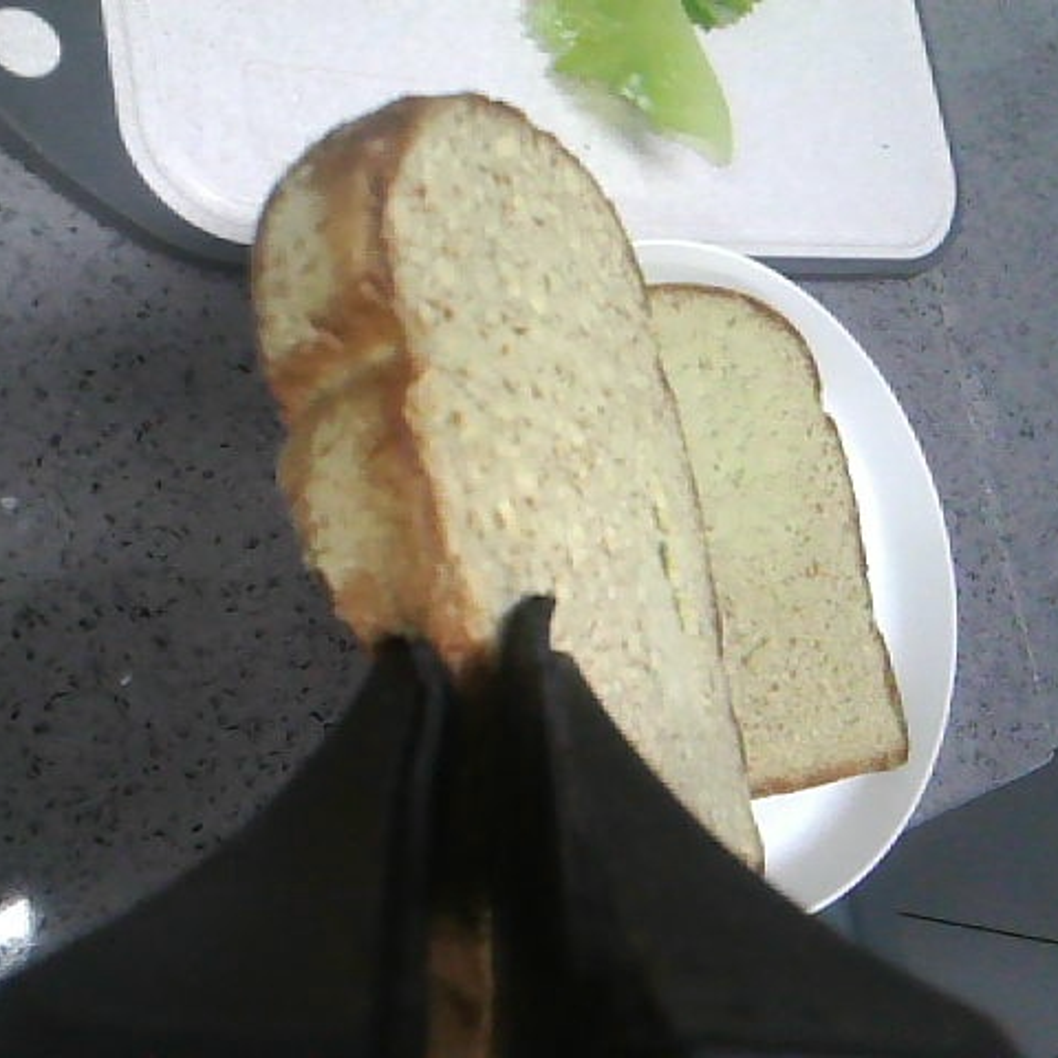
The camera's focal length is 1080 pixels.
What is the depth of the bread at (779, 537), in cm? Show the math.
Actual size: about 14.0 cm
Opposite edges: (726, 292), (833, 779)
Size in the image = sqrt((833 - 726)^2 + (779 - 292)^2) = 499 px
Depth = focal length * actual size / size in the image = 1080 * 14.0 / 499 = 30.3 cm
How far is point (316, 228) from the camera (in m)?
0.13
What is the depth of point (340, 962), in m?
0.06
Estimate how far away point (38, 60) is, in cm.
23.6
